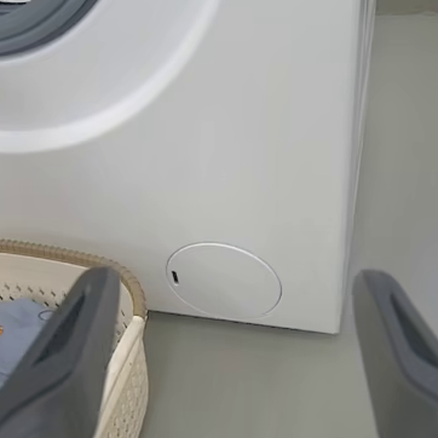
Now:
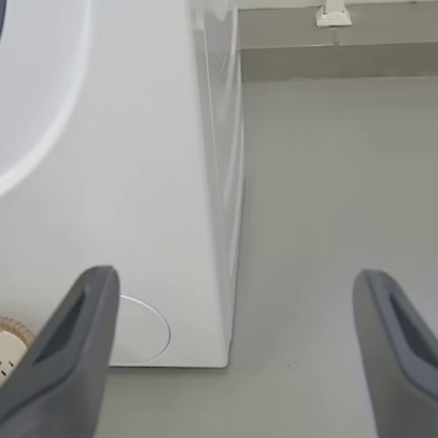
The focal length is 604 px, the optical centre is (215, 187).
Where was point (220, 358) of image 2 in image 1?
[333, 323]
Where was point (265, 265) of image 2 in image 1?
[386, 223]
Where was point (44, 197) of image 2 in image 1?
[161, 133]
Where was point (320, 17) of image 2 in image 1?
out of view
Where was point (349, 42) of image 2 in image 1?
out of view
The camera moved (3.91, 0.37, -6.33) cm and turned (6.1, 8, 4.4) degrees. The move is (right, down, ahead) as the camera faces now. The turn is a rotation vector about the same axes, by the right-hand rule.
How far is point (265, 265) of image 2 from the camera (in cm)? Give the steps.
In image 1: (386, 223)
Lens distortion: small
With the camera's turn undone = (386, 223) rotated by (-6.1, -8, -4.4) degrees = (304, 276)
Parallax in x = 304 - 265 = 39 px
Pixels from centre = 304 - 215 = 89 px
Depth = (focal length · move right - pixels from centre · move ahead) / parallax = (604 · 3.91 - 89 · (-6.33)) / 39 = (2361.64 - (-563.37)) / 39 = 2925.01 / 39 = 75.0 cm
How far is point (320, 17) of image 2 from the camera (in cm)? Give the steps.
In image 1: out of view, so can't triangulate
Estimated depth ≈ 122.8 cm
